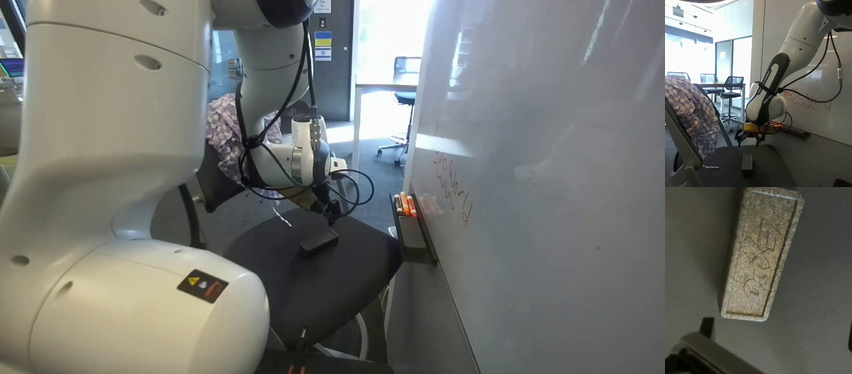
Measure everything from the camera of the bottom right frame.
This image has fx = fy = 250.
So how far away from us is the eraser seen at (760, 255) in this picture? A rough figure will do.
About 0.22 m

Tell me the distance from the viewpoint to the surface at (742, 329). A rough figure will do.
About 0.29 m

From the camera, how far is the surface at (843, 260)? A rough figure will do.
About 0.27 m

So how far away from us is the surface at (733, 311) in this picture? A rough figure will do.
About 0.25 m

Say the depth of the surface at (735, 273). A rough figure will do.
About 0.23 m

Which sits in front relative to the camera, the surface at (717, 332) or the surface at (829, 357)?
The surface at (717, 332)

